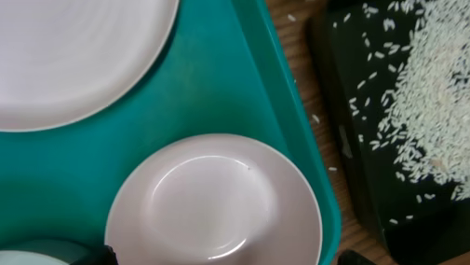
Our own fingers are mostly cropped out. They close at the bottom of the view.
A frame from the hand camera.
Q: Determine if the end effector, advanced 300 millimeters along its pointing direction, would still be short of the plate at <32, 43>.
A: no
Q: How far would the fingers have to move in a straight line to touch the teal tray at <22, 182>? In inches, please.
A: 6.5 inches
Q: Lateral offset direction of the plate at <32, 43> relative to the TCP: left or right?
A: left
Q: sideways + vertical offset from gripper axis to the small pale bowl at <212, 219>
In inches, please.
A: 0.4 inches left, 2.4 inches down
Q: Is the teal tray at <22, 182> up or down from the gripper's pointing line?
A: down
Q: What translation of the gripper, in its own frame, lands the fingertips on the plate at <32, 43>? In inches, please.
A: 4.7 inches left, 2.1 inches up, 5.0 inches forward
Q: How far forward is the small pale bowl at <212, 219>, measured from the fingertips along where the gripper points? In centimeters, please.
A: 9.9 centimeters
